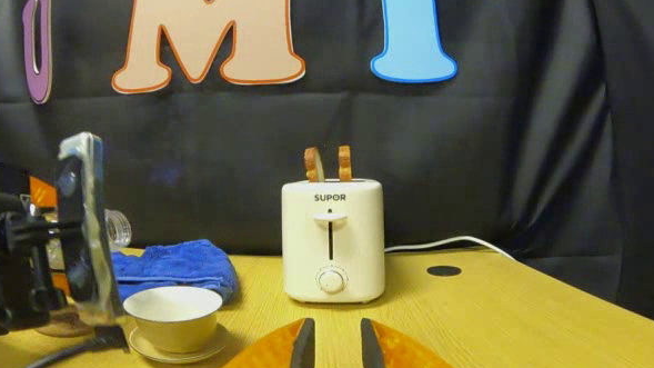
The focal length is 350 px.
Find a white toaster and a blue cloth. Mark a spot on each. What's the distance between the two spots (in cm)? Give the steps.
White toaster: pixel (333, 210), depth ≈ 41.2 cm
Blue cloth: pixel (190, 262), depth ≈ 46.2 cm
Difference in the image plane ≈ 23.2 cm
Depth difference = 46.2 − 41.2 = 5.0 cm
Straight-line distance = √(difference in the image plane² + depth difference²) = √(23.2² + 5.0²) = 23.7 cm
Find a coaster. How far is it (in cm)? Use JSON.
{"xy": [141, 344], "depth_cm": 24.9}
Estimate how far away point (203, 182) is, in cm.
64.4
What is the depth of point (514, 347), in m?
0.27
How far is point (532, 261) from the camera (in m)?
0.67
